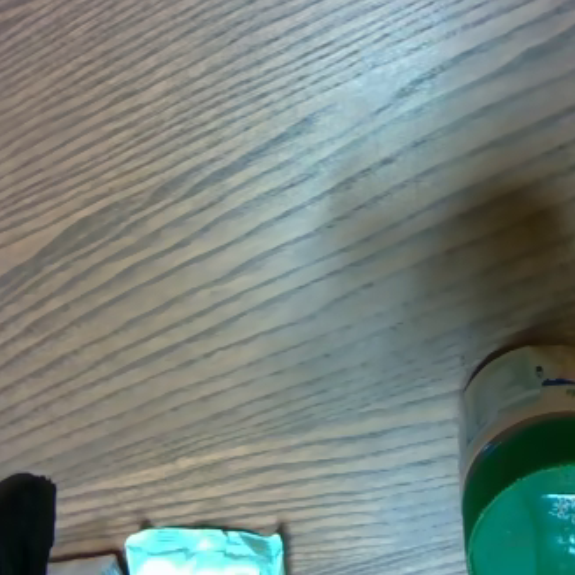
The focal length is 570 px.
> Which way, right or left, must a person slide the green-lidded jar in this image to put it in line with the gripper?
left
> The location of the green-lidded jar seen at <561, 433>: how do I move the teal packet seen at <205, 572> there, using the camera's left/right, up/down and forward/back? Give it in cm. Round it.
12 cm right / 9 cm up / 12 cm back
